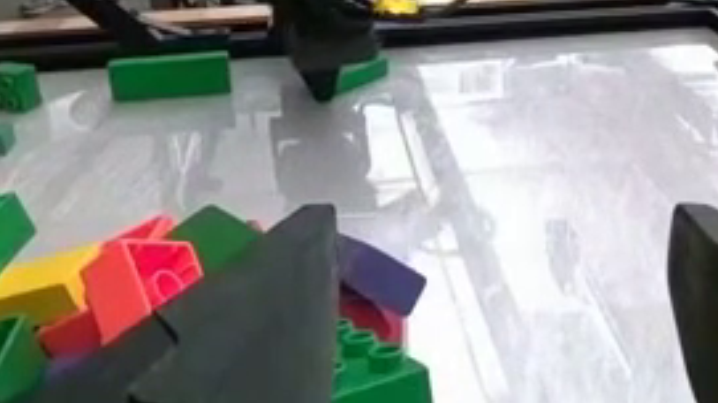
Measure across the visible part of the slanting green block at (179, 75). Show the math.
Actual size ≈ 9.0 cm
Edges: (109, 82), (228, 71)
Size in pixels = √((228 - 109)² + (82 - 71)²) = 120 px
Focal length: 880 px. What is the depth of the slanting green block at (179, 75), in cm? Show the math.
Depth = focal length × actual size / size in pixels = 880 × 9.0 / 120 = 66.0 cm
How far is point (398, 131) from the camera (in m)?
0.600
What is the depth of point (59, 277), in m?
0.277
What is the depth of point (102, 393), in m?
0.062
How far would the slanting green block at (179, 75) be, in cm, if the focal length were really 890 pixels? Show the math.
Depth = focal length × actual size / size in pixels = 890 × 9.0 / 120 = 66.8 cm
